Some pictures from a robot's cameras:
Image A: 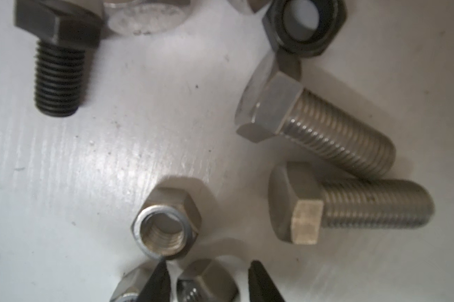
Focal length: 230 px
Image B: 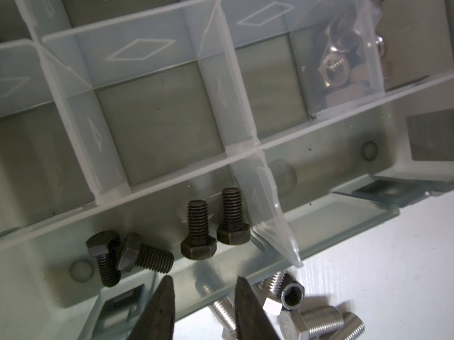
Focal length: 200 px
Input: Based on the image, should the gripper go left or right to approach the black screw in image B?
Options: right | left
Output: left
